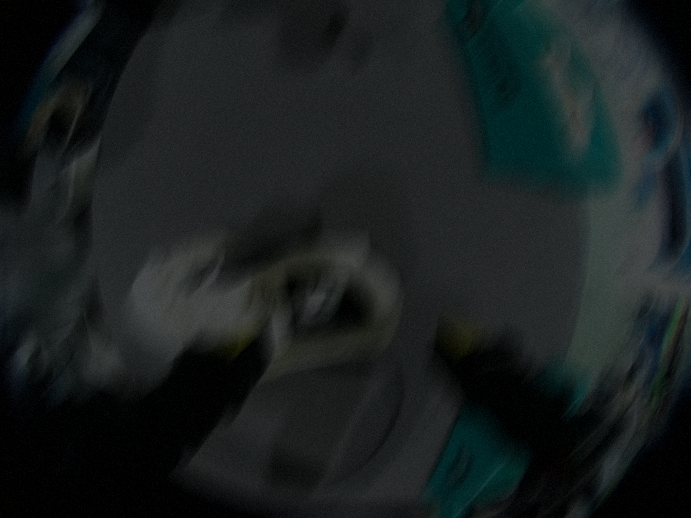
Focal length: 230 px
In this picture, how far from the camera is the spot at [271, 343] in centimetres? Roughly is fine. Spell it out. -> sixteen centimetres
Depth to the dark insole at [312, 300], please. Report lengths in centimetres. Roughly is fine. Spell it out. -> twenty centimetres
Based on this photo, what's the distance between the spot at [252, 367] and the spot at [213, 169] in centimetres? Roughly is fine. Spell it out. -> twenty-two centimetres
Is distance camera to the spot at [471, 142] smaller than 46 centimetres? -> yes
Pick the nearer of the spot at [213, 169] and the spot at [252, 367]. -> the spot at [252, 367]
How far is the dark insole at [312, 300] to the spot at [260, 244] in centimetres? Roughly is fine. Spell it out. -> eight centimetres
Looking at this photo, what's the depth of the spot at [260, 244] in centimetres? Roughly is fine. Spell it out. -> twenty-three centimetres
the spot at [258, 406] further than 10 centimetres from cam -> yes
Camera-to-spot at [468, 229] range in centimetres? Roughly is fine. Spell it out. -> twenty-seven centimetres
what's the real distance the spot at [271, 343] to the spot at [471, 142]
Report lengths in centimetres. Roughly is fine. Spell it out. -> thirty-three centimetres
